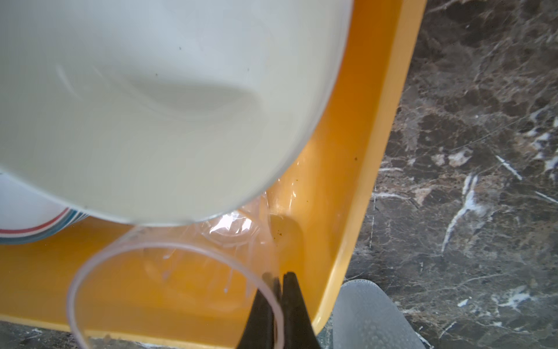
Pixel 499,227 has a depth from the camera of 0.167 m.
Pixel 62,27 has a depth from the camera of 0.070 m.
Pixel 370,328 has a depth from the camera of 0.146 m.
